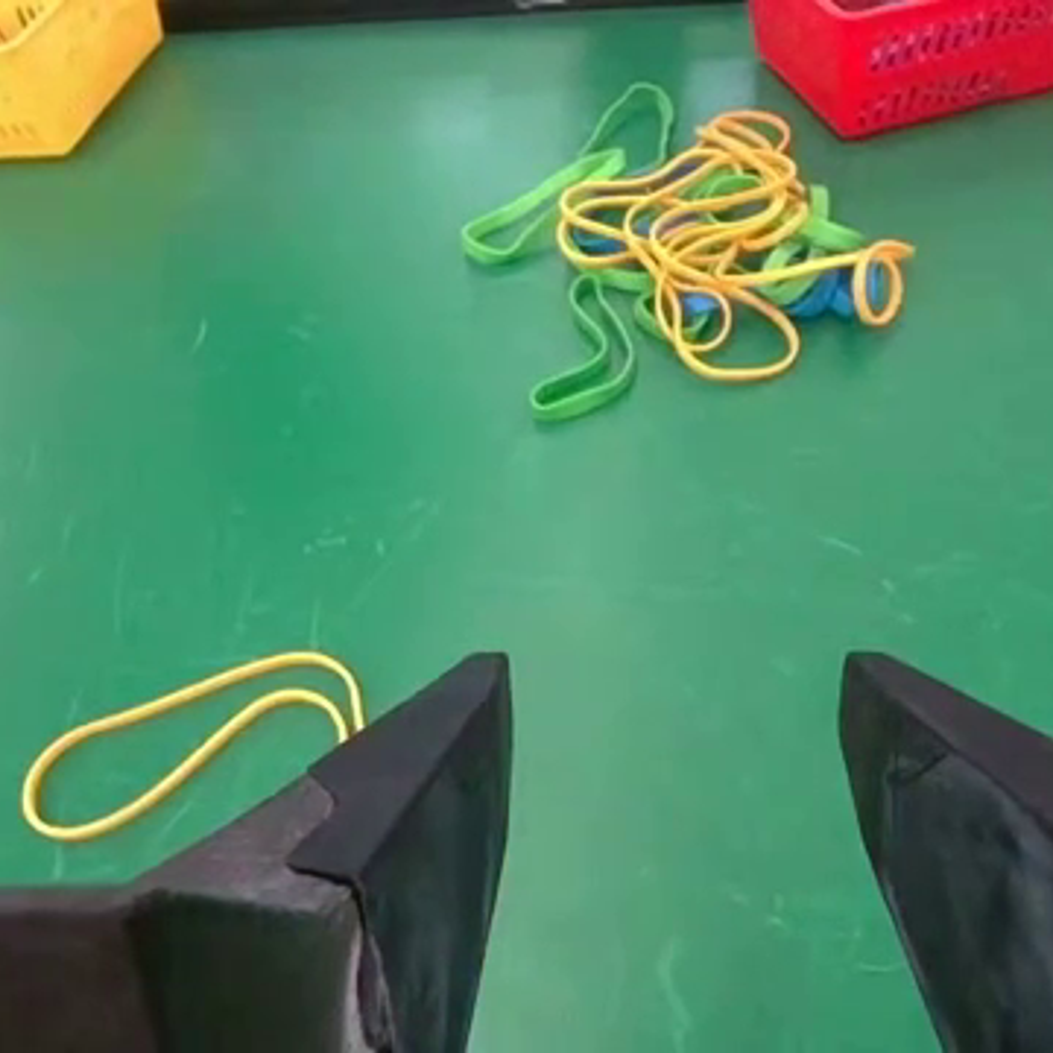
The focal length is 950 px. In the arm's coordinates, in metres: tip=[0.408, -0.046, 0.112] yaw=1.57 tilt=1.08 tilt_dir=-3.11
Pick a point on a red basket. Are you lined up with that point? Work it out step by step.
Red basket: pixel (893, 62)
Spot straight below the gripper: (677, 994)
Gap right in the picture ≈ 0.104 m
Gap up in the picture ≈ 0.322 m
Picture right, in the arm's axes = (cos(yaw), sin(yaw)) = (cos(1.57), sin(1.57)) = (0.001, 1.000)
Picture up, in the arm's axes = (-sin(yaw), cos(yaw)) = (-1.000, 0.001)
Move = gap right × picture right + gap up × picture up = 0.104 × (0.001, 1.000) + 0.322 × (-1.000, 0.001) = (-0.322, 0.104) m
Goal = tip + move = (0.408, -0.046) + (-0.322, 0.104) = (0.086, 0.058) m
Distance to move = √((-0.322)² + 0.104²) = 0.338 m
Lined up (within 0.02 m)? 0.338 ≥ 0.02, so no
